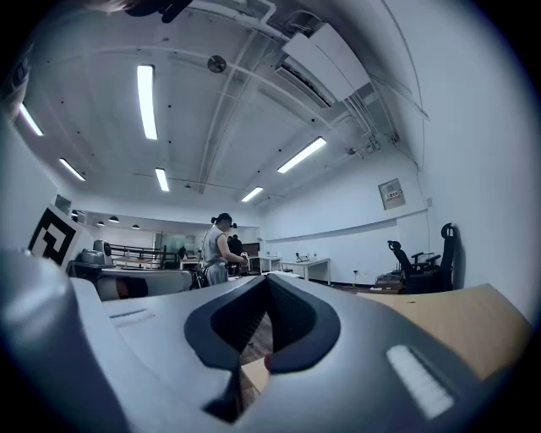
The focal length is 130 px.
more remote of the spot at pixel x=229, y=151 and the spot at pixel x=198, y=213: The spot at pixel x=198, y=213.
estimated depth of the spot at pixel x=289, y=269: 12.7 feet.
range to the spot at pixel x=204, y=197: 15.2 feet.
